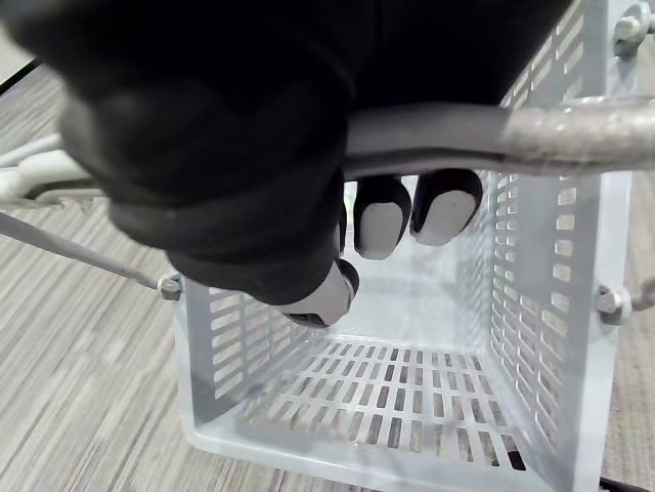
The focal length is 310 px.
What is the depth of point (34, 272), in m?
0.97
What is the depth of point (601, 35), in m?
0.13
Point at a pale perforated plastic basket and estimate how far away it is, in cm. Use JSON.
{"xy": [467, 363], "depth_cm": 31.8}
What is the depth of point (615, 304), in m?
0.13
